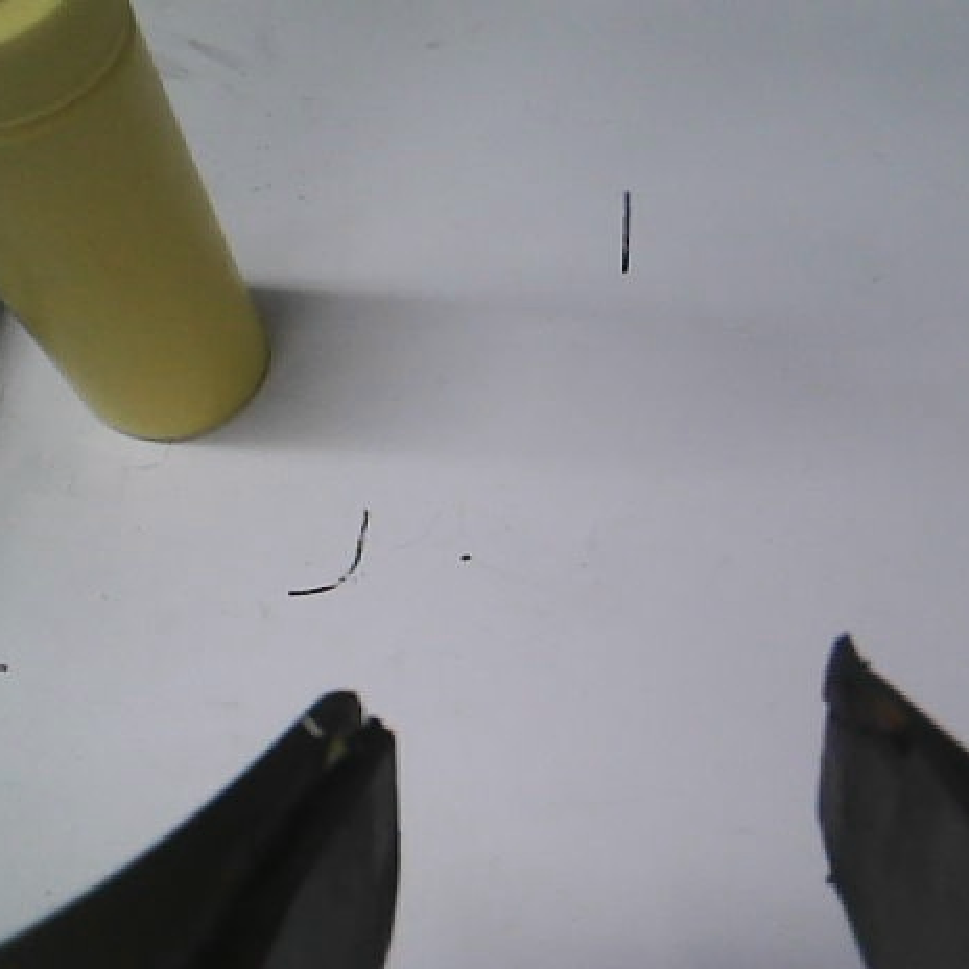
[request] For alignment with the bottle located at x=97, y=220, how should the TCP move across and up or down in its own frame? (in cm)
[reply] To line the gripper up with the bottle located at x=97, y=220 in its own frame, it should move 12.2 centimeters to the left and 4.1 centimeters up.
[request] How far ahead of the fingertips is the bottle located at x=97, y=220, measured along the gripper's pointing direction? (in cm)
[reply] For the fingertips to be even with the bottle located at x=97, y=220, the arm must advance 15.8 centimeters.
